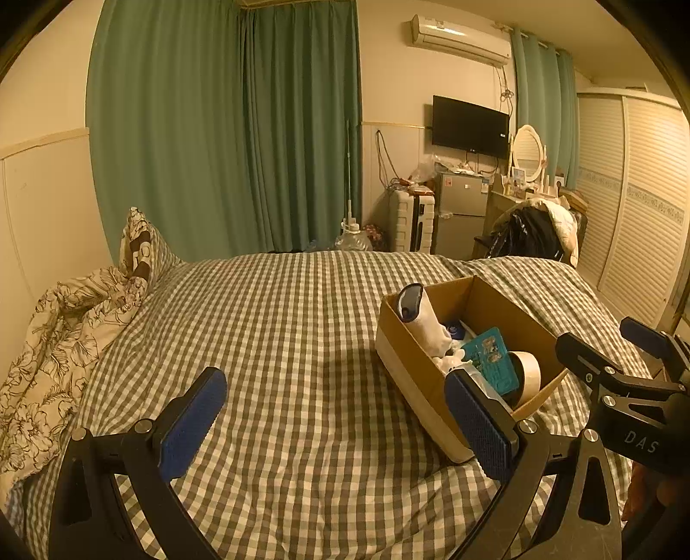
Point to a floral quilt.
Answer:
(56,344)

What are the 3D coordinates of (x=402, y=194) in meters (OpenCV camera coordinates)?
(0.454, -0.671, 1.652)

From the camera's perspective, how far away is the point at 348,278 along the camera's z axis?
0.559m

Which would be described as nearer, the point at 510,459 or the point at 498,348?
the point at 510,459

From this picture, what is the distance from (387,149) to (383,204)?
1.529 ft

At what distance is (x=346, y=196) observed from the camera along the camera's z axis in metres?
2.119

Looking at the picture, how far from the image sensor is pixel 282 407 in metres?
0.328

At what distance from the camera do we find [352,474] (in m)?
0.244

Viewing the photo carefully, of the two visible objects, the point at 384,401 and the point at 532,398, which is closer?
the point at 532,398

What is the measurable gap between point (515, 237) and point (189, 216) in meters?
1.632

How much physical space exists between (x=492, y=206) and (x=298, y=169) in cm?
162.2

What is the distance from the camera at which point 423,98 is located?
1587 millimetres

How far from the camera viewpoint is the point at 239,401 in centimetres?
33.3

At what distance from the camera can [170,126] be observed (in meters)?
0.844

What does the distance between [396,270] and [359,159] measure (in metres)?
1.687

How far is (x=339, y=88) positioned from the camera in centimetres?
163.1

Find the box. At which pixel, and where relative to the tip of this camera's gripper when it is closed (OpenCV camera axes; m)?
(414, 383), offset (0.092, 0.067, 0.154)

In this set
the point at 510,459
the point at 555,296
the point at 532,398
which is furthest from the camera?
the point at 555,296

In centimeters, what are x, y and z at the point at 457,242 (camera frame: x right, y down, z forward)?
(91.0, -39.0, 179.3)
